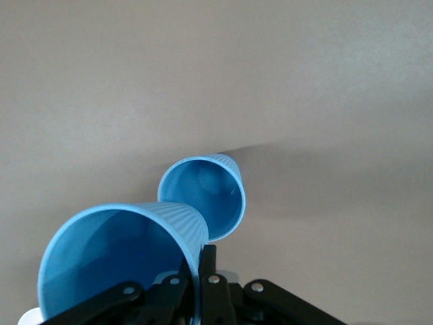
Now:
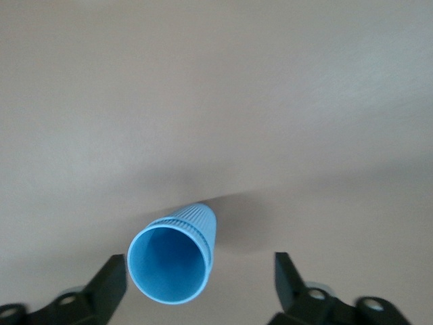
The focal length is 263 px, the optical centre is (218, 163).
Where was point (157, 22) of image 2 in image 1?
out of view
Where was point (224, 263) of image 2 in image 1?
[247, 221]
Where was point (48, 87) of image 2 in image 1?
[52, 13]
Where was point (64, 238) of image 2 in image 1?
[71, 189]
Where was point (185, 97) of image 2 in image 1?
[212, 28]
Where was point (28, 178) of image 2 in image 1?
[30, 121]
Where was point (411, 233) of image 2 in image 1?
out of view
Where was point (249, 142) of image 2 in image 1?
[285, 83]
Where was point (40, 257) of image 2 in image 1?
[46, 209]
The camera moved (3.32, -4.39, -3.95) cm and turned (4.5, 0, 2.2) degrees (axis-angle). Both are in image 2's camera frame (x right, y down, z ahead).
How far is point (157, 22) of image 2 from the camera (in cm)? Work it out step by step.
Same point in image 1: out of view, so can't triangulate
Depth ≈ 35.0 cm
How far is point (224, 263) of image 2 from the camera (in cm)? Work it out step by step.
Same point in image 1: (247, 221)
Lens distortion: small
Corrected for the turn = (247, 221) rotated by (-4.5, 0, -2.2) degrees = (250, 242)
Parallax in x = 250 - 224 = 26 px
Pixels from centre = 250 - 218 = 32 px
Depth = (focal length * move right - pixels from centre * move ahead) / parallax = (263 * 3.32 - 32 * (-3.95)) / 26 = (873.16 - (-126.4)) / 26 = 999.56 / 26 = 38.4 cm
